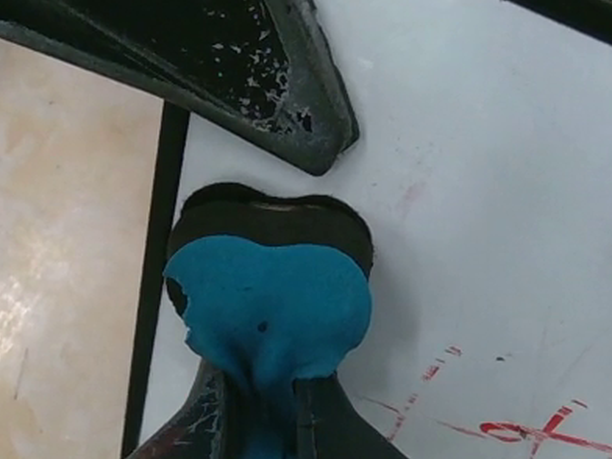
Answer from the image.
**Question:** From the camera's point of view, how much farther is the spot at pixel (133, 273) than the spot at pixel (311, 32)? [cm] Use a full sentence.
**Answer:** Compared with the spot at pixel (311, 32), the spot at pixel (133, 273) is farther from the lens by 16.8 cm.

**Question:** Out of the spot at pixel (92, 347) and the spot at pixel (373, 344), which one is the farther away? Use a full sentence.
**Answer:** Of the spot at pixel (92, 347) and the spot at pixel (373, 344), the one sitting further away is the spot at pixel (92, 347).

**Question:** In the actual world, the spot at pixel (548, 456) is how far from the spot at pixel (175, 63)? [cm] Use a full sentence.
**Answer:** A straight line from the spot at pixel (548, 456) to the spot at pixel (175, 63) would be 11.0 cm long.

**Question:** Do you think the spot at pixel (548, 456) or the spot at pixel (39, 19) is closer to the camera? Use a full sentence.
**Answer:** In the depth comparison of the spot at pixel (548, 456) and the spot at pixel (39, 19), the closer one is the spot at pixel (39, 19).

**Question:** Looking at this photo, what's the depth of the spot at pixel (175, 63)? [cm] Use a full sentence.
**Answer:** The distance from the camera to the spot at pixel (175, 63) is 10.8 cm.

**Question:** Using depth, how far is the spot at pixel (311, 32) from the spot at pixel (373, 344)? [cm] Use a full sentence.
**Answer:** A straight line from the spot at pixel (311, 32) to the spot at pixel (373, 344) would be 6.8 cm long.

